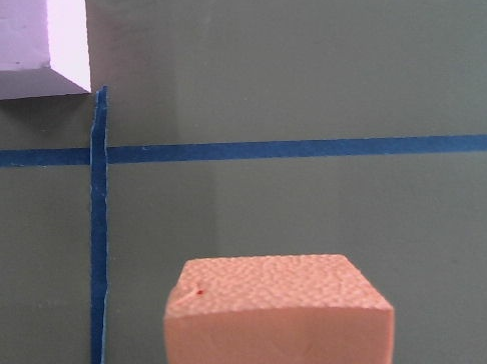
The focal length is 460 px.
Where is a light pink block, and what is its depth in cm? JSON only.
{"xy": [271, 309], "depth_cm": 10.8}
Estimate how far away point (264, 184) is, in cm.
26.9
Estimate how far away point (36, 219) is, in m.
0.265
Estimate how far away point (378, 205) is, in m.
0.268
